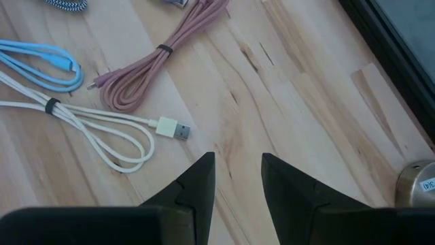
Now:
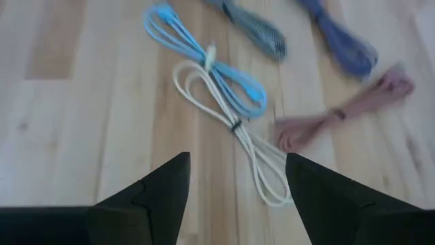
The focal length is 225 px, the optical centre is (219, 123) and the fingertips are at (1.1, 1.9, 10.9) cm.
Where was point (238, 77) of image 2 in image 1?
[32, 50]
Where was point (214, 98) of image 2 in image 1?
[9, 85]
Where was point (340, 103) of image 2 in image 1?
[168, 36]
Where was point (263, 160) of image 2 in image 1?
[102, 130]
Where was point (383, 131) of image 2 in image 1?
[220, 51]
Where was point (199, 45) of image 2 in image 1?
out of view
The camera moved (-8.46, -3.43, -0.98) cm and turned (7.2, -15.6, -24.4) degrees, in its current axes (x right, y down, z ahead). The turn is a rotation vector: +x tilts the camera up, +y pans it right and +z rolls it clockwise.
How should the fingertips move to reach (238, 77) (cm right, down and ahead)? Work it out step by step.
Match in image 1: (32, 50)
Lens distortion: small
Without the rotation = (32, 50) rotated by (-7.2, 15.6, 24.4) degrees = (153, 41)
Shift in x = 153 − 238 = -85 px
Pixels from centre = 153 − 219 = -66 px
Depth = (focal length × move right − pixels from centre × move ahead) / shift = (225 × (-8.46) − (-66) × (-0.98)) / (-85) = (-1903.5 − 64.68) / (-85) = -1968.18 / (-85) = 23.2 cm
Right of the camera = (x − centre x) × depth / focal length = (238 − 219) × 23.2 / 225 = 2.0 cm
Down from the camera = (y − centre y) × depth / focal length = (77 − 123) × 23.2 / 225 = -4.7 cm
From the fingertips = (right, down, depth) − fingertips = (2.0, -4.7, 23.2) − (1.1, 1.9, 10.9) = (0.9, -6.6, 12.3) cm
Would the fingertips close on that exact spot? no
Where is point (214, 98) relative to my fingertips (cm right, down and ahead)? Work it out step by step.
Match in image 1: (9, 85)
Lens distortion: small
Without the rotation = (9, 85) rotated by (-7.2, 15.6, 24.4) degrees = (126, 61)
Shift in x = 126 − 214 = -88 px
Pixels from centre = 126 − 219 = -93 px
Depth = (focal length × move right − pixels from centre × move ahead) / shift = (225 × (-8.46) − (-93) × (-0.98)) / (-88) = (-1903.5 − 91.14) / (-88) = -1994.64 / (-88) = 22.7 cm
Right of the camera = (x − centre x) × depth / focal length = (214 − 219) × 22.7 / 225 = -0.5 cm
Down from the camera = (y − centre y) × depth / focal length = (98 − 123) × 22.7 / 225 = -2.5 cm
From the fingertips = (right, down, depth) − fingertips = (-0.5, -2.5, 22.7) − (1.1, 1.9, 10.9) = (-1.6, -4.4, 11.8) cm
Would the fingertips close on that exact spot? no
